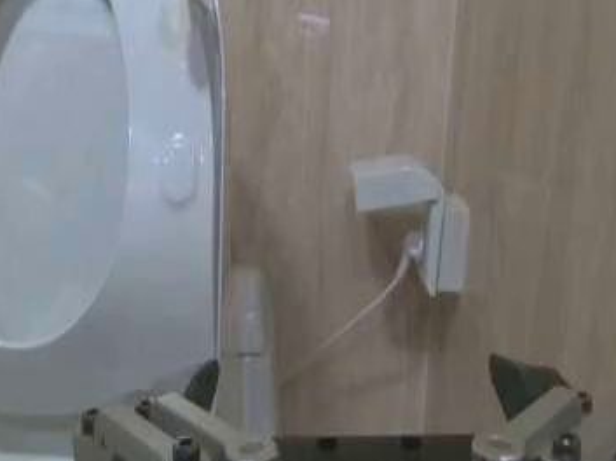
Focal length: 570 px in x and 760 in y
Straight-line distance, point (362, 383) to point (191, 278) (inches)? Looks like 22.0 inches.
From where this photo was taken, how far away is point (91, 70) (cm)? About 59.8 centimetres.
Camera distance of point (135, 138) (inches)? Around 21.5 inches.
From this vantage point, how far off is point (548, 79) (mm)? Looks like 541 millimetres.
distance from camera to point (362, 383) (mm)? I'd say 1026 millimetres.
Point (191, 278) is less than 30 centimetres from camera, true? no
